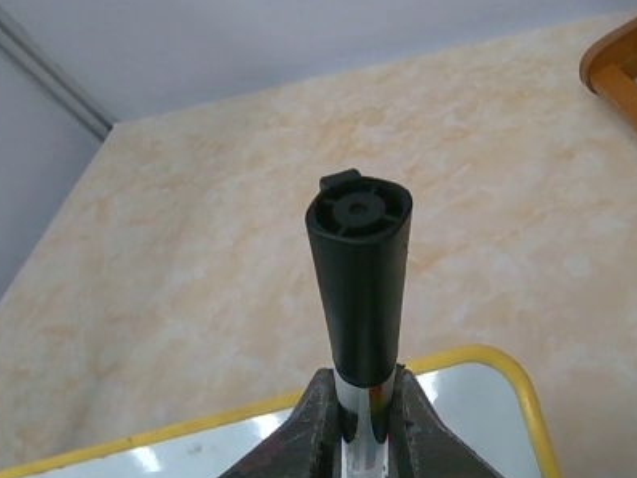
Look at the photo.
Query: Which is at a greater distance from the camera, the spot at 244,231 or the spot at 496,117?
Result: the spot at 244,231
Query: Quick one: depth of the spot at 228,89, in cm?
Result: Somewhere near 80.4 cm.
Query: Would you say the spot at 400,421 is behind the spot at 623,4, depth-wise, from the camera's view?
Result: No.
Query: Does the spot at 413,368 appear deeper in the image than the spot at 494,334?
Result: No.
Query: distance the spot at 496,117 and the spot at 244,231
Measure in cm.
Result: I get 25.1 cm.
